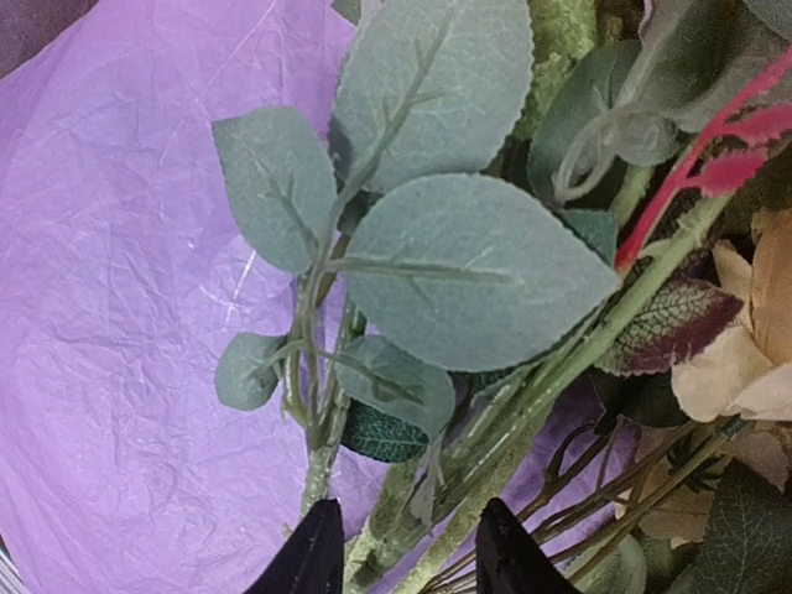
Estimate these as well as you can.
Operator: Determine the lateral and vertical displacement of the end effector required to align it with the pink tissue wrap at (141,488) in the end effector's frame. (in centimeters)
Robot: left by 10.7 cm / down by 3.8 cm
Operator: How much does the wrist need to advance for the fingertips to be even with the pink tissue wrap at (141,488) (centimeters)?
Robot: 2.9 cm
